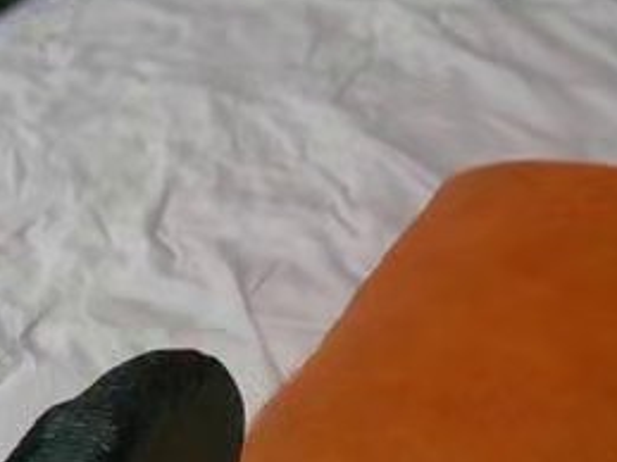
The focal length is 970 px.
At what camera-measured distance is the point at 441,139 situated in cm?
77.0

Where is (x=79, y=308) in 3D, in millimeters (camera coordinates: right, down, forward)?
(-144, 52, 642)

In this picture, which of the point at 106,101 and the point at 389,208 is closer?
the point at 389,208

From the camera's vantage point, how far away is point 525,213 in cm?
49.5

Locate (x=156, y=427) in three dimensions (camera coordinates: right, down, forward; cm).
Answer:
(-1.2, 1.6, 8.1)

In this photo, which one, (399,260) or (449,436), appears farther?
(399,260)

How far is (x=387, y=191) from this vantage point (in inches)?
27.93

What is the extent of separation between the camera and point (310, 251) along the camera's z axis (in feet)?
2.163

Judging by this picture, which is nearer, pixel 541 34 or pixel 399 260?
pixel 399 260

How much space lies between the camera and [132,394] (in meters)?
0.085

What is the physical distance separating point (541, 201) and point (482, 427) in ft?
0.628

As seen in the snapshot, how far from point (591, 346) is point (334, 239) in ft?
1.016

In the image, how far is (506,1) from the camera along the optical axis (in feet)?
3.194

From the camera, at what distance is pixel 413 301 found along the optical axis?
43.5 centimetres

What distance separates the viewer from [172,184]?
30.05 inches

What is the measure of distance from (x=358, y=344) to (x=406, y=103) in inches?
17.51

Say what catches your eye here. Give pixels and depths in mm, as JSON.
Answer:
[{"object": "orange pillow", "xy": [525, 398], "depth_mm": 353}]

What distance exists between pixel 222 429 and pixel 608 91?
0.762m
